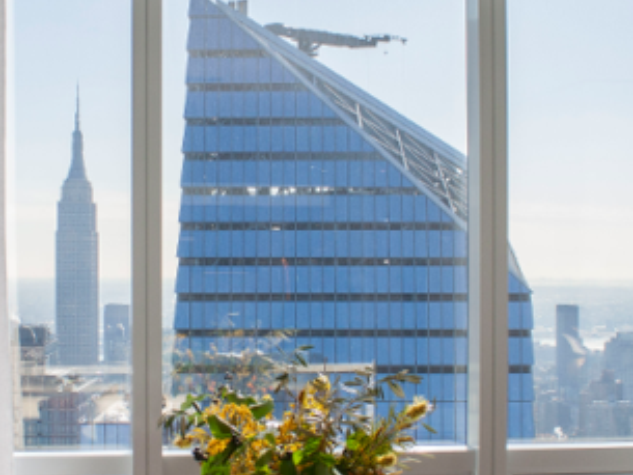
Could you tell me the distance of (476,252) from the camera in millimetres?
4386

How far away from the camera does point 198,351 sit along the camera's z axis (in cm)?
419

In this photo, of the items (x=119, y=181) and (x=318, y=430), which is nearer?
(x=318, y=430)

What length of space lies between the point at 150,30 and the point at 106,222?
2.51 feet

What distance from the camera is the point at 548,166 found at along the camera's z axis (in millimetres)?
4492

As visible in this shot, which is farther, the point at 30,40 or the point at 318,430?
the point at 30,40

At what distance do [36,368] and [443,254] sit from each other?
1674 mm

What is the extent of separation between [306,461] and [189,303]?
1658mm

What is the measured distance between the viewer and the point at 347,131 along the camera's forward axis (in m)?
4.35

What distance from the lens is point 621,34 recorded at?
182 inches

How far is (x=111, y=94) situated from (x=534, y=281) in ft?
6.03

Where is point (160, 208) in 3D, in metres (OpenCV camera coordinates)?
(-0.61, -0.11, 4.17)

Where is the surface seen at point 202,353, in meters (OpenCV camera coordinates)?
(-0.45, 0.45, 4.19)

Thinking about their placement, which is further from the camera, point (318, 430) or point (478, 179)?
point (478, 179)

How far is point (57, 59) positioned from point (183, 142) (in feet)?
1.92

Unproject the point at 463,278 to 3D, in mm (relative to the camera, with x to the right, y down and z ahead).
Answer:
(583, 170, 4427)

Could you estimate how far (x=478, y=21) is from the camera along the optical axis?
174 inches

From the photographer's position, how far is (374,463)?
2689 mm

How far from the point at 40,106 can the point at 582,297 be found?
229 centimetres

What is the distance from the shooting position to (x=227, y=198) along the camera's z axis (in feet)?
13.9

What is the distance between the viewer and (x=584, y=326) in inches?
177
